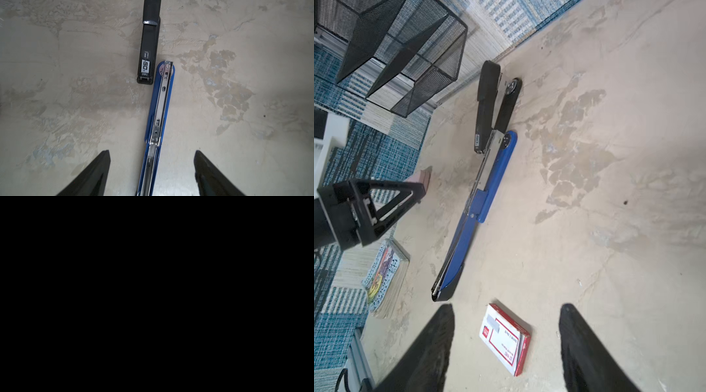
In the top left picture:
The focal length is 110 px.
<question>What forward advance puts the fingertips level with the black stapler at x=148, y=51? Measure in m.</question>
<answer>0.135 metres.</answer>
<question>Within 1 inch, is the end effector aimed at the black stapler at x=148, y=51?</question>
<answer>No.</answer>
